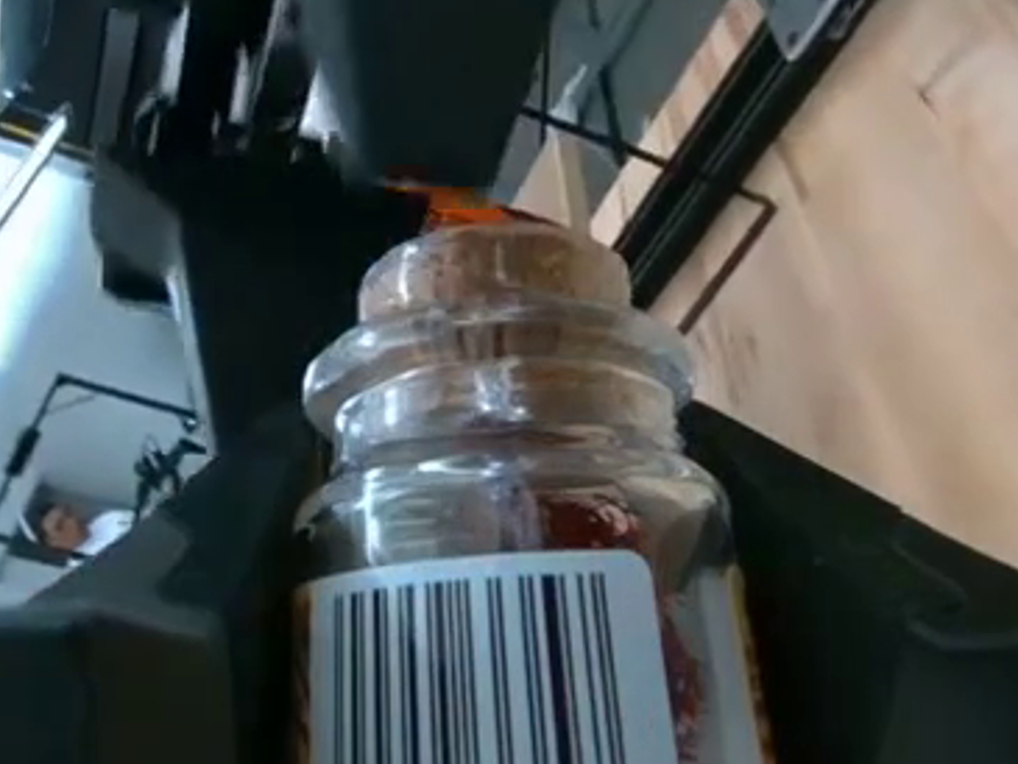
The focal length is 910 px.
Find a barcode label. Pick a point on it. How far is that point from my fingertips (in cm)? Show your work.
Where the fingertips would meet: pixel (519, 453), depth ≈ 11.0 cm
Barcode label: pixel (489, 662), depth ≈ 6.2 cm
Ahead = object depth − fingertip depth = 6.2 − 11.0 = -4.8 cm
Right of the fingertips ≈ -0.6 cm
Down from the fingertips ≈ 0.6 cm
Straight-line distance = √(ahead² + right² + down²) = √((-4.8)² + (-0.6)² + 0.6²) = 4.9 cm
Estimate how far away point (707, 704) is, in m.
0.068
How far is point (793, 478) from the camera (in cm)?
8.3
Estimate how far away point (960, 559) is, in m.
0.067
